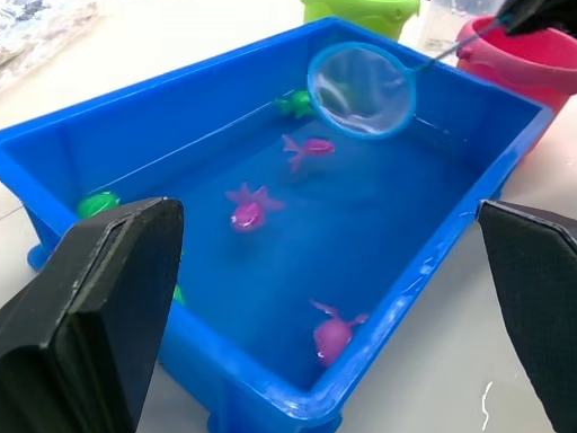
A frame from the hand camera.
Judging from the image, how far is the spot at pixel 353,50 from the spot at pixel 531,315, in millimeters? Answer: 272 mm
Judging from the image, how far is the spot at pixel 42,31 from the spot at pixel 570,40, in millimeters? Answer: 491 mm
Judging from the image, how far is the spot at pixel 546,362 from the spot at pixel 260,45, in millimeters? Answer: 280 mm
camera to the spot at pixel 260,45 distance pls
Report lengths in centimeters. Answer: 30.6 cm
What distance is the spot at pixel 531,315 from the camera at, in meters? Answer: 0.076 m
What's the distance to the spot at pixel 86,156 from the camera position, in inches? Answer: 9.3 in
